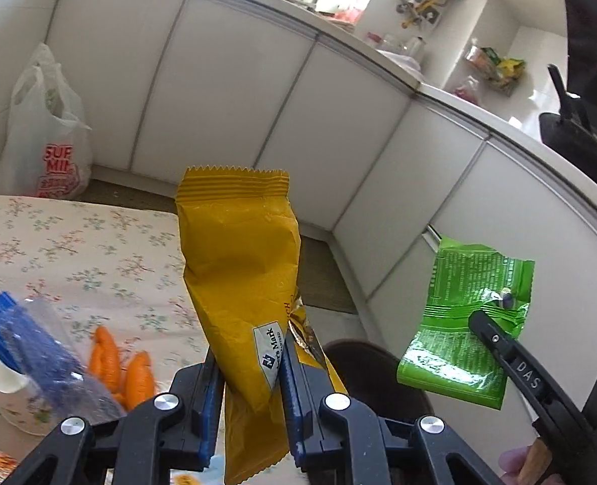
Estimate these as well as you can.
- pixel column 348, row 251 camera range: 114.6cm
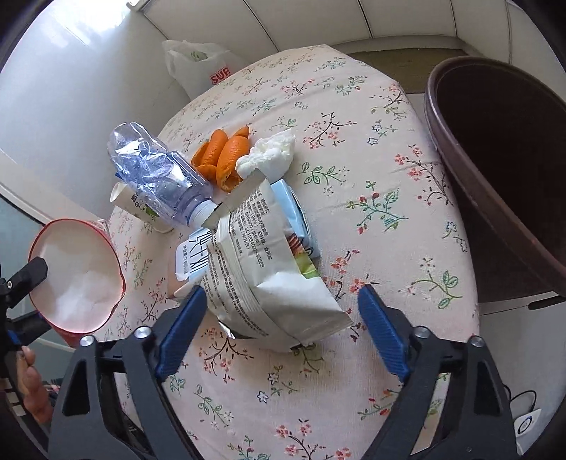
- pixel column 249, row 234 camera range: 10.9cm
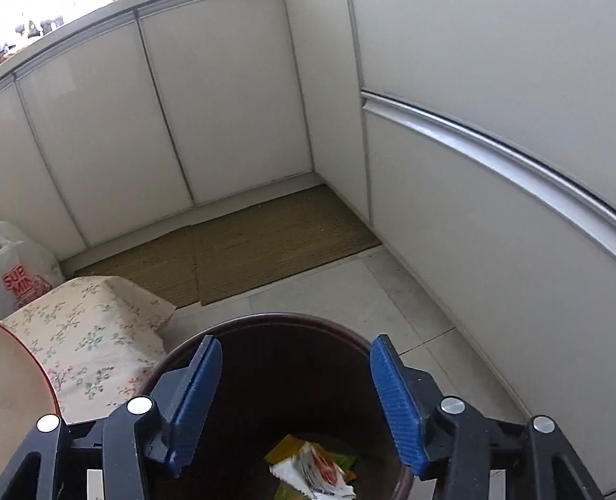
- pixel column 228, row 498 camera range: 35.9cm
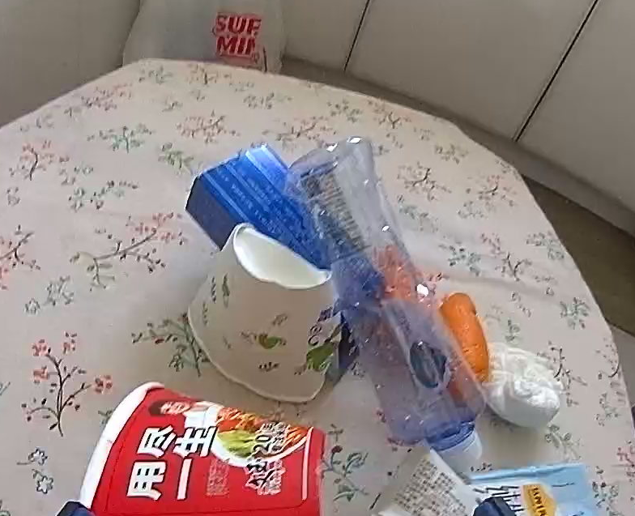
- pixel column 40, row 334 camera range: 25.4cm
